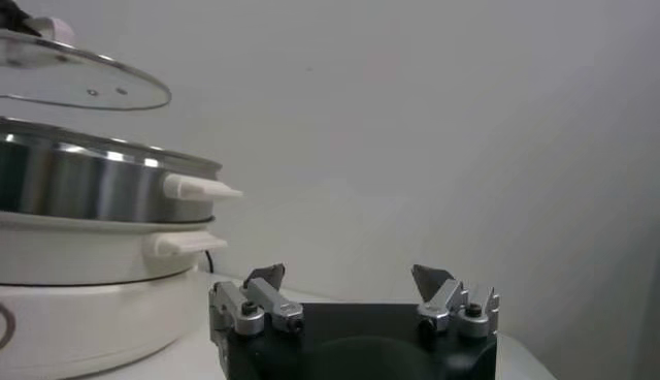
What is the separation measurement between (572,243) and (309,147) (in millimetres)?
549

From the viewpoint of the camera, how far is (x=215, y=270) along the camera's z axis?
0.732 meters

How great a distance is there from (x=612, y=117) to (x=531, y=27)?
22.8 cm

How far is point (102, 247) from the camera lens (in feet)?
1.005

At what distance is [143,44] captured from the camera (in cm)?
76.3

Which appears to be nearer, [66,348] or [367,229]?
[66,348]

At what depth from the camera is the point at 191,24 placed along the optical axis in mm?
745

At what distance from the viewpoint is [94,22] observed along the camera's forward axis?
784 millimetres

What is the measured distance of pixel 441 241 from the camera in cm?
67.3

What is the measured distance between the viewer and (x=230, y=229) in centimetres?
72.9

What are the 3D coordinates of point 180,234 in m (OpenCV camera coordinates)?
(-0.164, 0.046, 0.361)

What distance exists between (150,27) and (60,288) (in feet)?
2.224

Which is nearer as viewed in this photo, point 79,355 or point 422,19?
point 79,355

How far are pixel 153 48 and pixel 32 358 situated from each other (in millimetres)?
686

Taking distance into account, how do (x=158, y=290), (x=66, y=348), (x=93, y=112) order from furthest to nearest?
(x=93, y=112), (x=158, y=290), (x=66, y=348)

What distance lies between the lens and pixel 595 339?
643 mm

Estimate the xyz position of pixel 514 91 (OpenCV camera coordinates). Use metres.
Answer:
(0.352, -0.195, 0.654)

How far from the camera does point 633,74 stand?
62.8cm

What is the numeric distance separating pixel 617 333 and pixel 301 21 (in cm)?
87.6

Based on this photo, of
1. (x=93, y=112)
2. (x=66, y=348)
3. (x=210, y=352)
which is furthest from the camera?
(x=93, y=112)

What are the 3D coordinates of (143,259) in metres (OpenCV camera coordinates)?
(-0.190, 0.068, 0.336)

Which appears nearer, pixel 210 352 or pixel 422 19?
pixel 210 352

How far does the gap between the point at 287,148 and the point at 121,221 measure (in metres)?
0.430
